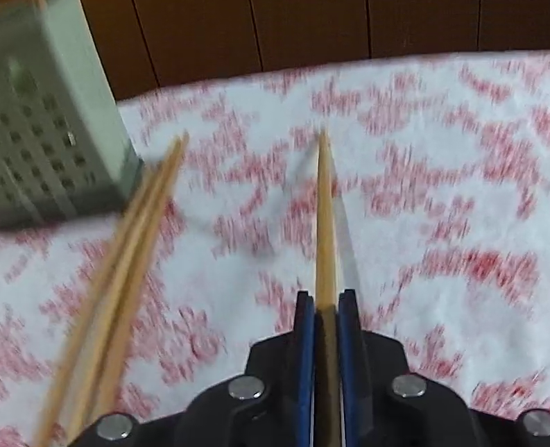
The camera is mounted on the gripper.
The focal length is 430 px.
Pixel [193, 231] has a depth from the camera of 9.8 inches.
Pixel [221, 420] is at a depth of 2.9 inches.
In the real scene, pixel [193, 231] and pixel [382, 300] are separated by 4.6 inches, point to point.
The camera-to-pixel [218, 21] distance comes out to 50.2 inches.
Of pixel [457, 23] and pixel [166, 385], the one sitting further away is pixel [457, 23].
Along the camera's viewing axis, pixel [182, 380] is 7.2 inches out.
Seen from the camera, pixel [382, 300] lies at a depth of 7.6 inches.
